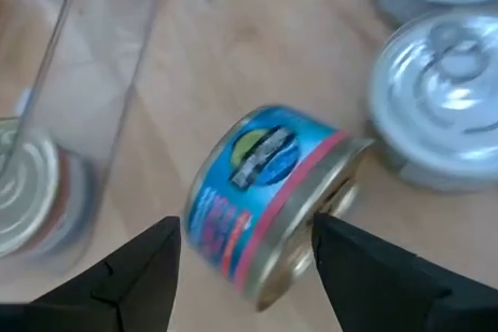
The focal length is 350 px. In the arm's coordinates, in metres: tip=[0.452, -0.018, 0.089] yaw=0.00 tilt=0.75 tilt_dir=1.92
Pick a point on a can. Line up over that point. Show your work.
Can: pixel (270, 205)
Going straight down, the gripper lands at: (250, 229)
Error right in the image: about 0.007 m
Error up in the image: about 0.008 m
Image right, in the arm's axes = (cos(yaw), sin(yaw)) = (cos(0.00), sin(0.00)) = (1.000, 0.000)
Image up, in the arm's axes = (-sin(yaw), cos(yaw)) = (0.000, 1.000)
Move = error right * image right + error up * image up = 0.007 * (1.000, 0.000) + 0.008 * (0.000, 1.000) = (0.007, 0.008) m
Target = tip + move = (0.452, -0.018) + (0.007, 0.008) = (0.459, -0.010) m
Length of the move = sqrt(0.007^2 + 0.008^2) = 0.011 m
Already lined up (within 0.02 m)? 0.011 < 0.02, so yes
